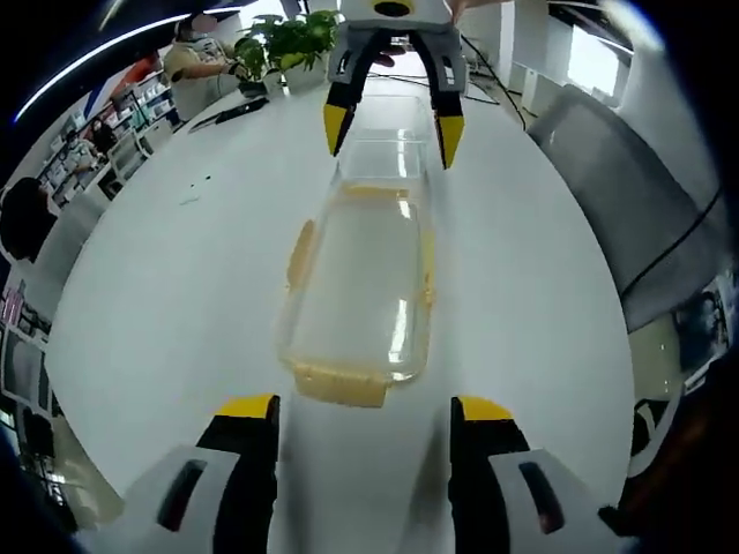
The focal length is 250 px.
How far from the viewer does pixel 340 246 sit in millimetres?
219

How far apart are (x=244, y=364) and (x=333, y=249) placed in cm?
12.6

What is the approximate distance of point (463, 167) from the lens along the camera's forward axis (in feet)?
0.897

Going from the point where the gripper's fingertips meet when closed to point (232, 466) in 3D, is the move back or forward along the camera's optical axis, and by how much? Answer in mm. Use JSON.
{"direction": "back", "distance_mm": 78}

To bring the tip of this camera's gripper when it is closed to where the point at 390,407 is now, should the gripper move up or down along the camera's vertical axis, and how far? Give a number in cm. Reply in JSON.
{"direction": "down", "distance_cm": 3.1}

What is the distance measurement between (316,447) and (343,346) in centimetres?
7.7

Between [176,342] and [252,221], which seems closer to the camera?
[176,342]

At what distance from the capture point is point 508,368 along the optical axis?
153mm

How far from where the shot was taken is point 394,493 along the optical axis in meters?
0.118

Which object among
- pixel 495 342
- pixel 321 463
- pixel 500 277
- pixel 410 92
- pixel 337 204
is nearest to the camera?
pixel 321 463

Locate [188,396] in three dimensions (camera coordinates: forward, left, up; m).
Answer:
(0.157, 0.156, -0.097)

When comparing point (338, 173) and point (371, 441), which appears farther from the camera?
point (338, 173)

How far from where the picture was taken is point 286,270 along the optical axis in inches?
8.31

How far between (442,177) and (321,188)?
0.145m

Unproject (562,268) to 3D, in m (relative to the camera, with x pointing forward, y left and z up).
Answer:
(0.190, -0.202, 0.018)

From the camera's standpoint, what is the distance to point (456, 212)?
23.2 centimetres

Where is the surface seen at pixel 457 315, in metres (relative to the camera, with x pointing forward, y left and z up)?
(0.178, -0.070, -0.023)

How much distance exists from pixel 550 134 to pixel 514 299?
1.394 ft

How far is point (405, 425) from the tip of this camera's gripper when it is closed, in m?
0.054

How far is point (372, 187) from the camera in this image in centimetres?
25.8

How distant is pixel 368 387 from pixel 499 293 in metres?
0.130

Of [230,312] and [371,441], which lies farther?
[230,312]

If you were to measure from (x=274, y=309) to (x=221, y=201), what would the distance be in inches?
8.12

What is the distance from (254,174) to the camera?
30.3 cm

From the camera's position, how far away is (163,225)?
0.924ft

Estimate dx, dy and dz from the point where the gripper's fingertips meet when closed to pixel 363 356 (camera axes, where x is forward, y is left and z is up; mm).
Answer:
(45, 0, 1)

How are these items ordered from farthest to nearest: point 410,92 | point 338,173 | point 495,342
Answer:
point 410,92 → point 338,173 → point 495,342
